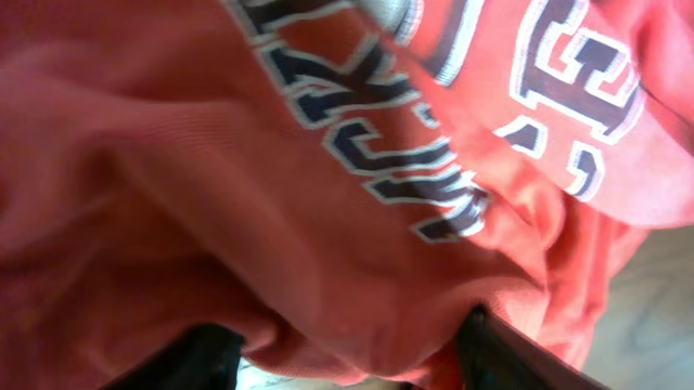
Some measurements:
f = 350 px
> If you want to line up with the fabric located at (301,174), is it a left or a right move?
left
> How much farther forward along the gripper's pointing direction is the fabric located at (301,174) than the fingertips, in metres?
0.009
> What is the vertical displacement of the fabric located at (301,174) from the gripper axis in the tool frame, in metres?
0.039 up
